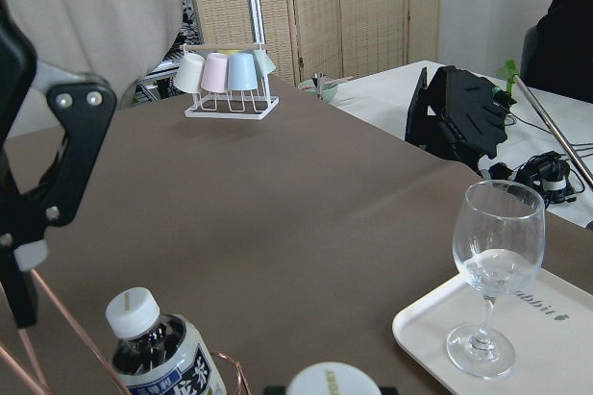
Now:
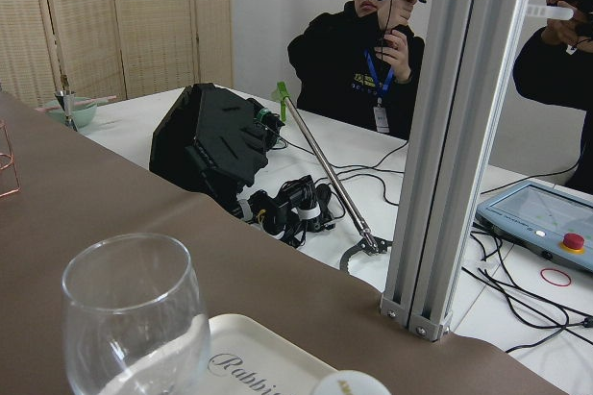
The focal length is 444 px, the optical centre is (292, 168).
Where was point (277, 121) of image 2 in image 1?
[509, 99]
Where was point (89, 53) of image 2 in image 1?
[318, 37]
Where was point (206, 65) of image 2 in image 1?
[414, 42]
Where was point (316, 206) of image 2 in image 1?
[563, 179]
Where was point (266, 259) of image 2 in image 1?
hidden
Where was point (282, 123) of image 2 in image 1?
[514, 101]
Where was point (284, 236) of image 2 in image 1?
hidden
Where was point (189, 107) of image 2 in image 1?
[432, 87]
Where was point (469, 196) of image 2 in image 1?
out of view
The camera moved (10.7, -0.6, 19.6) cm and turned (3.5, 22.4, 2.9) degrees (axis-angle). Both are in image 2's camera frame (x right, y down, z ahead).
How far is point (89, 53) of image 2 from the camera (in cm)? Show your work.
Match in image 1: (318, 37)
Lens distortion: small
Without the rotation = (318, 37) rotated by (-3.5, -22.4, -2.9) degrees = (133, 63)
Shift in x = 133 - 89 = 44 px
Pixels from centre = 133 - 292 = -159 px
Depth = (focal length * move right - pixels from centre * move ahead) / shift = (444 * 10.7 - (-159) * 19.6) / 44 = (4750.8 - (-3116.4)) / 44 = 7867.2 / 44 = 178.8 cm
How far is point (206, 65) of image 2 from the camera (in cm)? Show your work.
Match in image 1: (414, 42)
Lens distortion: small
Without the rotation = (414, 42) rotated by (-3.5, -22.4, -2.9) degrees = (231, 73)
Shift in x = 231 - 206 = 25 px
Pixels from centre = 231 - 292 = -61 px
Depth = (focal length * move right - pixels from centre * move ahead) / shift = (444 * 10.7 - (-61) * 19.6) / 25 = (4750.8 - (-1195.6)) / 25 = 5946.4 / 25 = 237.9 cm
